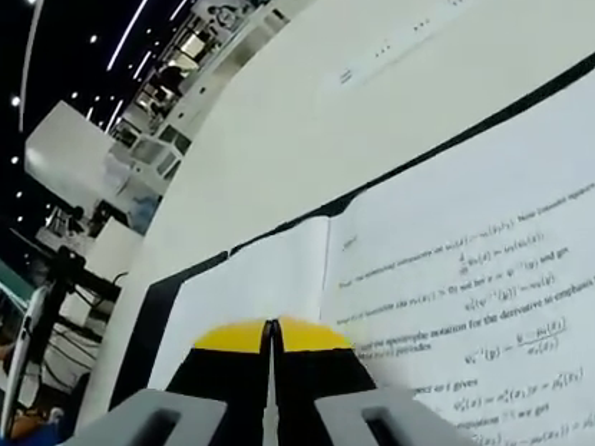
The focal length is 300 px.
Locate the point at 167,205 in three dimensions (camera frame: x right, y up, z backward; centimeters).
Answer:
(-24.0, 2.9, -52.2)

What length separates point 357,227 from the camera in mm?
132

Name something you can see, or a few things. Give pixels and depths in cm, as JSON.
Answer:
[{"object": "printed page", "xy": [511, 268], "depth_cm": 7.3}, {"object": "folder", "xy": [149, 333], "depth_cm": 26.8}]

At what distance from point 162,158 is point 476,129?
10.498ft

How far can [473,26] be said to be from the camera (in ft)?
0.467

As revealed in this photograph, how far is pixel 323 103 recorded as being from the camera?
0.829 feet

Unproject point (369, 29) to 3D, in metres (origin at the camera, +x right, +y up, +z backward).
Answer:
(0.082, 0.200, -0.266)

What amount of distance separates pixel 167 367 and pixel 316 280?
0.157 metres

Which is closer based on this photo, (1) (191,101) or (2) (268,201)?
(2) (268,201)

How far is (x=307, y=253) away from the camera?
149 mm

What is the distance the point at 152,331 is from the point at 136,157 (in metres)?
3.231

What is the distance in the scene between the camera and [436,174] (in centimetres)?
11.3

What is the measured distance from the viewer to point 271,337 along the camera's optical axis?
10.7 cm

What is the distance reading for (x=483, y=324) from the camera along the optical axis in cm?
7.2

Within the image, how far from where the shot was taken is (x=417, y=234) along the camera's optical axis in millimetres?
106

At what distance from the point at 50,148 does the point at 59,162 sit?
284 millimetres

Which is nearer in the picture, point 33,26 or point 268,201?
point 268,201

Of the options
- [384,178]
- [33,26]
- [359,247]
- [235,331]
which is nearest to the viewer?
[235,331]
